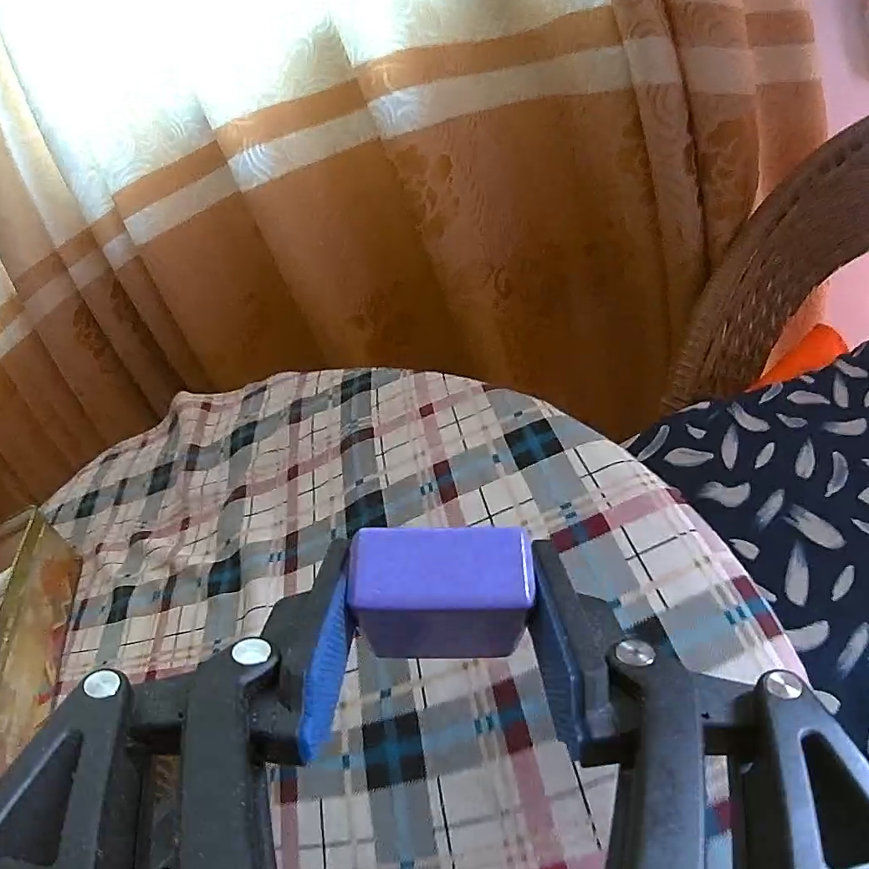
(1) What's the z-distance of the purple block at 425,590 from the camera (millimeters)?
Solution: 98 mm
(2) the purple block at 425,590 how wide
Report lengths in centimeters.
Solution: 3.7 cm
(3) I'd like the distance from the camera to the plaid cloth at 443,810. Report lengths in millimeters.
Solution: 118 mm
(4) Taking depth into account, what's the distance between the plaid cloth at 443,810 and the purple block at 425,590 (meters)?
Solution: 0.081 m
